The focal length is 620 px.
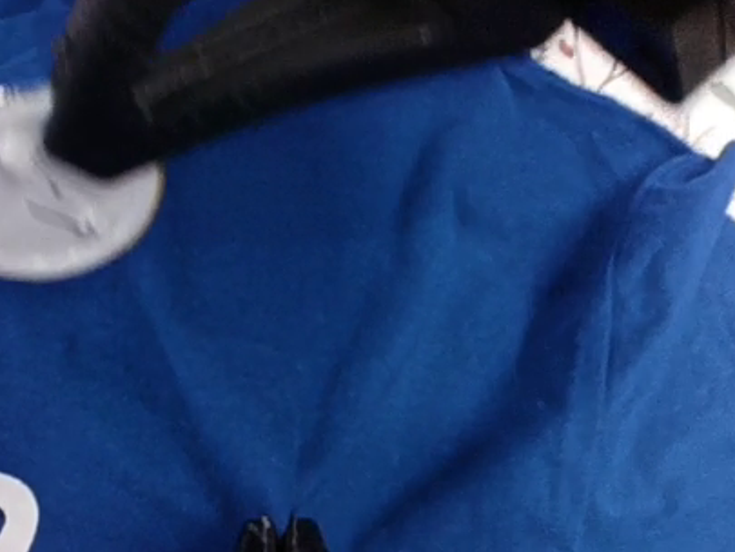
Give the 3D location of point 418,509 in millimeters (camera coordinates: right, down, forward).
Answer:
(11, 48, 122)

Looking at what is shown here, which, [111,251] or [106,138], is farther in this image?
[111,251]

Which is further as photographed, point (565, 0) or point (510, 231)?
point (510, 231)

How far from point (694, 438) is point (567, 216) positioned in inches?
2.61

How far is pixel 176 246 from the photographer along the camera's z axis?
13.7 cm

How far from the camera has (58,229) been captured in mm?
101

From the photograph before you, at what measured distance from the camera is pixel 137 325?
0.13 m

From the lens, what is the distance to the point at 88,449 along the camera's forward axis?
11.5cm

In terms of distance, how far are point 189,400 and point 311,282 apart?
38 millimetres

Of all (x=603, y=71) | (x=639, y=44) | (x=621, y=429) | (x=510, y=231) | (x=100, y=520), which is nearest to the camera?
(x=639, y=44)

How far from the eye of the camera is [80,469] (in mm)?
113

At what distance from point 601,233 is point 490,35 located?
8.6 centimetres

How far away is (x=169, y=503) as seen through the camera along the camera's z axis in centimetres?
11.4

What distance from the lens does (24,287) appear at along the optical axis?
0.13 m

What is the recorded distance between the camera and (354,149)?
0.15 m

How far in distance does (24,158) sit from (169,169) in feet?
0.19

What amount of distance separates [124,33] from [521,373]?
10.8 centimetres

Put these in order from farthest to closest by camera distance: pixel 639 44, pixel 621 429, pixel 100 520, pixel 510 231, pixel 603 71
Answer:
pixel 603 71
pixel 510 231
pixel 621 429
pixel 100 520
pixel 639 44

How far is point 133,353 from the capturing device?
0.12 metres

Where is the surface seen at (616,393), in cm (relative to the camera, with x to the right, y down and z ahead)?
(5.8, 2.7, 13.6)

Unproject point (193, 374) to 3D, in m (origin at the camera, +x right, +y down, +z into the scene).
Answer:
(-0.036, 0.021, 0.125)

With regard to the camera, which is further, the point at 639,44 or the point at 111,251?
the point at 111,251
